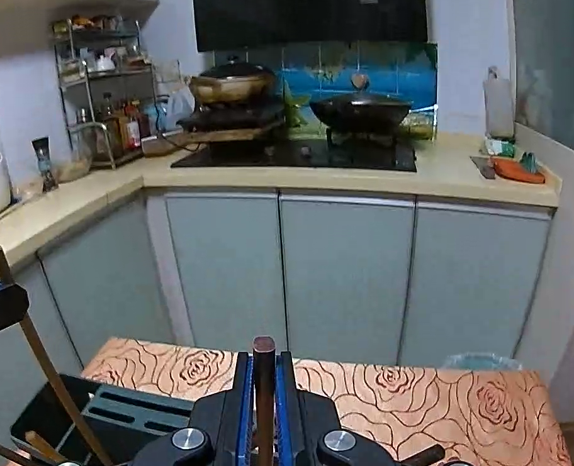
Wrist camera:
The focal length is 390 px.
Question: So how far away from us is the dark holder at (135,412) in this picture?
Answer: The dark holder at (135,412) lies at roughly 23 cm from the camera.

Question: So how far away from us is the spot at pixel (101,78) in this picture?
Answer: The spot at pixel (101,78) lies at roughly 124 cm from the camera.

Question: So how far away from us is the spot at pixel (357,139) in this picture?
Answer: The spot at pixel (357,139) lies at roughly 127 cm from the camera.

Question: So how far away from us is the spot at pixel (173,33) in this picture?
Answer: The spot at pixel (173,33) lies at roughly 147 cm from the camera.

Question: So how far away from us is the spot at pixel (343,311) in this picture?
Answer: The spot at pixel (343,311) lies at roughly 114 cm from the camera.

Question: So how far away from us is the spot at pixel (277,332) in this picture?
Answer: The spot at pixel (277,332) lies at roughly 124 cm from the camera.

